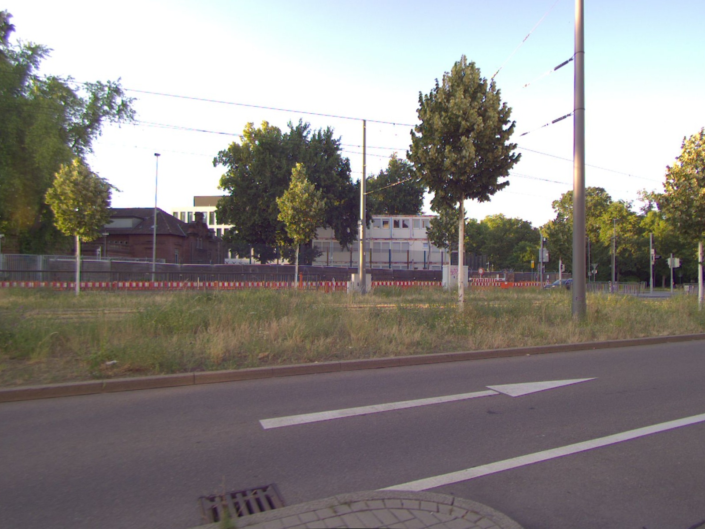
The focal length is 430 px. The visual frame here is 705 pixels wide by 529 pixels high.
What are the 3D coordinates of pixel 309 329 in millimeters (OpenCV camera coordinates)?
(-787, 1161, 7989)

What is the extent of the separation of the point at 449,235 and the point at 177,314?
20496 mm

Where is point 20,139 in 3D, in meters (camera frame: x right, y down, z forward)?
(-31.65, -11.37, 41.72)

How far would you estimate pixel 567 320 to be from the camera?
1007cm

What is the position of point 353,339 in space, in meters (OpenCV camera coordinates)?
(0.01, 1.31, 7.89)

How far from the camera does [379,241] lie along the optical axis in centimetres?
5395

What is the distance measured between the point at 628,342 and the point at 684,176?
8622 mm

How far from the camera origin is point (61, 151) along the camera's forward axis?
120ft

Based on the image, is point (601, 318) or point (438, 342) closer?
point (438, 342)

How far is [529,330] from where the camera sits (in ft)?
31.5

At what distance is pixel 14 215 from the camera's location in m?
39.5

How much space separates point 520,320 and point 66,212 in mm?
18458

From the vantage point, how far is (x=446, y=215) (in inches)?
1056

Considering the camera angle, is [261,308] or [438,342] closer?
[438,342]

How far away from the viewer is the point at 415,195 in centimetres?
6362

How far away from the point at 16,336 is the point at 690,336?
44.0 ft

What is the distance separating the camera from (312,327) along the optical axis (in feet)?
27.1

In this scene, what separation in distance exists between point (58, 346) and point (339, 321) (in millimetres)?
5146

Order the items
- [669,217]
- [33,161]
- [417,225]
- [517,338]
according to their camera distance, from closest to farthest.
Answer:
[517,338], [669,217], [33,161], [417,225]

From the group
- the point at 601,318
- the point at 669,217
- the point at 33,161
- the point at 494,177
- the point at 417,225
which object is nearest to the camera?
the point at 494,177

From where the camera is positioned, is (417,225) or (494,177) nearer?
(494,177)

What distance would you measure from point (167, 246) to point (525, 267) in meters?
50.1

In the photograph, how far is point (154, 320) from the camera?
28.8 ft
